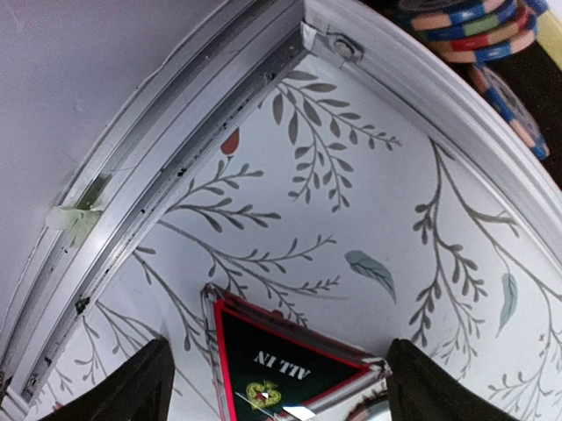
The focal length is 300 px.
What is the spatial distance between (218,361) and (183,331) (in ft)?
0.05

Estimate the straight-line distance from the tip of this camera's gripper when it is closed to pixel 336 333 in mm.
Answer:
21

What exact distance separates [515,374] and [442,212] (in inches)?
3.79

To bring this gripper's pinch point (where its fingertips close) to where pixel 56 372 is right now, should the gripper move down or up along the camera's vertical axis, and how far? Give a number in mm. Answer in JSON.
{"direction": "down", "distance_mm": 25}

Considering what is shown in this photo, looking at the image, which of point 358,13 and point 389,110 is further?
point 389,110

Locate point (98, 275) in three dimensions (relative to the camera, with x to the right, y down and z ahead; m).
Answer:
(-0.079, 0.030, 0.112)

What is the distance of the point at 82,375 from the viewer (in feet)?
0.32

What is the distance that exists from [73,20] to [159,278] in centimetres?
9.3

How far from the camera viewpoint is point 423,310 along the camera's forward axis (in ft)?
0.31

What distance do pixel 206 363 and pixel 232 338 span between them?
0.057 ft

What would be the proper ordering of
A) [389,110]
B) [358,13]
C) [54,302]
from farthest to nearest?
[54,302]
[389,110]
[358,13]

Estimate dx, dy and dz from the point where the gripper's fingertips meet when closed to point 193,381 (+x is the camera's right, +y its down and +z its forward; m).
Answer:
(-0.032, 0.013, 0.002)

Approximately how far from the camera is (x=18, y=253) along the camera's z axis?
0.433ft

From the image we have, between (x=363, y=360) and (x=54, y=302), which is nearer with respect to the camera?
(x=363, y=360)

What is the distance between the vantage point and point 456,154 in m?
0.09

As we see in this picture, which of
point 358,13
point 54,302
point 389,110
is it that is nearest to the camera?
point 358,13

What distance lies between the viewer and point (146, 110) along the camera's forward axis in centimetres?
13.7

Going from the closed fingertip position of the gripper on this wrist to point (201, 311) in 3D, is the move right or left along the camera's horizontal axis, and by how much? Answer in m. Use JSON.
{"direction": "left", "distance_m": 0.026}

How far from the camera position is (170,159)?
4.32 inches

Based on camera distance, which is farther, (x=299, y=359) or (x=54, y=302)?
(x=54, y=302)

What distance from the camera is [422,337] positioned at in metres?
0.09

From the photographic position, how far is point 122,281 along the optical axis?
93 millimetres

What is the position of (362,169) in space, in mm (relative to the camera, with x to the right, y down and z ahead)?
(26, -12, 91)

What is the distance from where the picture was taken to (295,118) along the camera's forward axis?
9.0 centimetres

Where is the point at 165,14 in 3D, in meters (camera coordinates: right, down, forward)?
(-0.049, -0.084, 0.106)

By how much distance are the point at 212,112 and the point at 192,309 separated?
7.2 centimetres

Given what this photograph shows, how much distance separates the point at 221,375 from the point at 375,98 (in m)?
0.11
